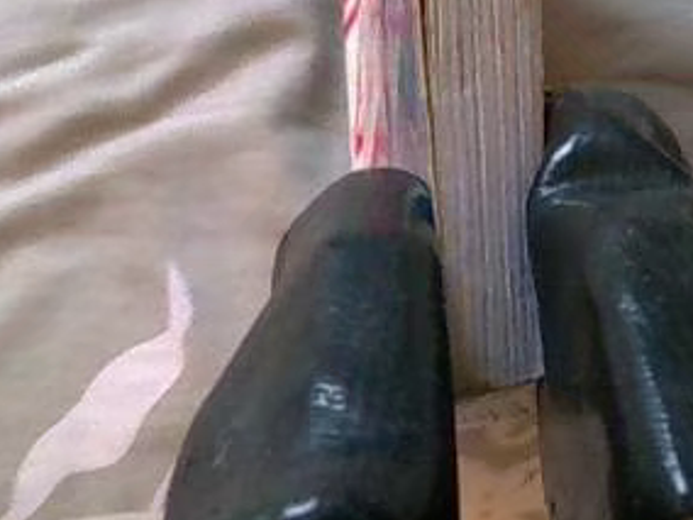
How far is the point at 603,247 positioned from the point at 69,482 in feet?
0.69

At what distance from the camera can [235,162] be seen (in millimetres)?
268

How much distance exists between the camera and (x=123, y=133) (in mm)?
279

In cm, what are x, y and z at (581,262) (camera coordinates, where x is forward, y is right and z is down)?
(7.2, 1.7, 0.0)

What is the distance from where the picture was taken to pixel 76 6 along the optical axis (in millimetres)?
295

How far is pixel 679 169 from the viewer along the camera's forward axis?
81mm

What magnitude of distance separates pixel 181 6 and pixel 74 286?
0.09 meters

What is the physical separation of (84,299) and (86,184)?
0.03m

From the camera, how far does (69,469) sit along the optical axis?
25.6 cm

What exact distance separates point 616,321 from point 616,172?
0.02 metres

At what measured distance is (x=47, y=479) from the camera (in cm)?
25.7

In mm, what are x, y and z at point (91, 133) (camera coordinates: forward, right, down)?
(281, -70, -35)

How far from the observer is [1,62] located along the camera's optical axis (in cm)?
29.6

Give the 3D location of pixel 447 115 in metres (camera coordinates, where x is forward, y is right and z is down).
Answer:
(0.084, 0.009, -0.012)

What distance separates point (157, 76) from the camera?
0.28 m

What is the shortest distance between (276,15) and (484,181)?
0.21m

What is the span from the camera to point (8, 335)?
0.27m
